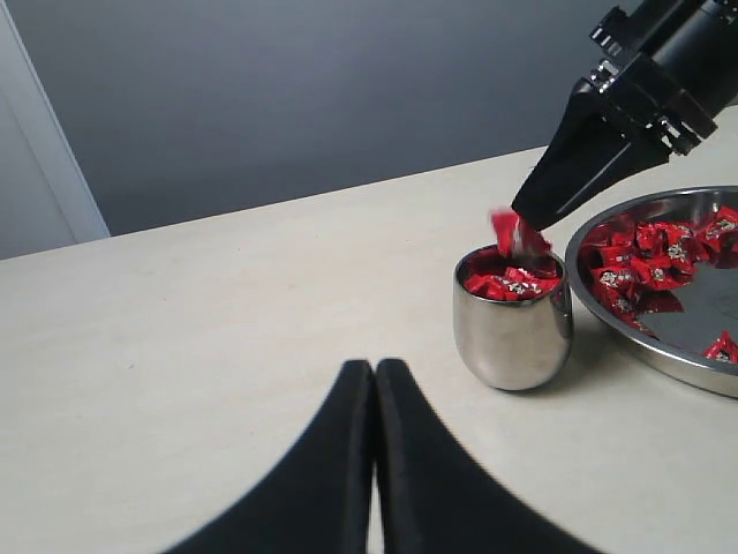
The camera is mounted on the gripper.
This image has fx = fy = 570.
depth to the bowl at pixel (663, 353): 35 cm
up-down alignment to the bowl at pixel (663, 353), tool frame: Down 11 cm
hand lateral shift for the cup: Right 9 cm
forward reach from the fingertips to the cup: 21 cm
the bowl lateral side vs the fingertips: Right
